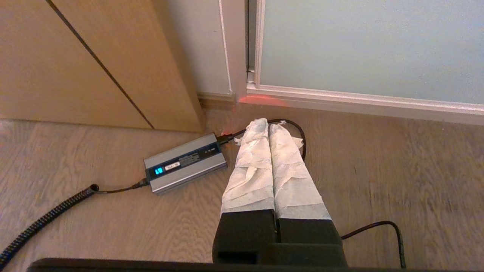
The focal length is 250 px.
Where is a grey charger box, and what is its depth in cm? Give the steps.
Location: (175, 166)
Endpoints: (146, 179), (220, 150)
Size in pixels = sqrt((220 - 146)^2 + (179 - 150)^2) = 79 px
Actual size ≈ 21.0 cm
Distance from the camera = focal length * actual size / size in pixels = 250 * 21.0 / 79 = 66.5 cm
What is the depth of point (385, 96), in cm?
72.3
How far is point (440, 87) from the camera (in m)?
0.653
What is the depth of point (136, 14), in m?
0.363
